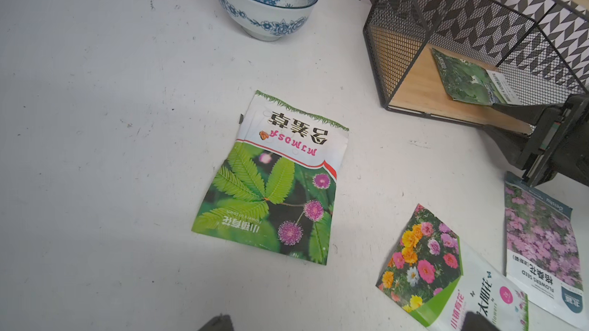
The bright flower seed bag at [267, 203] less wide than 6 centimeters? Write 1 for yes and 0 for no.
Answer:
0
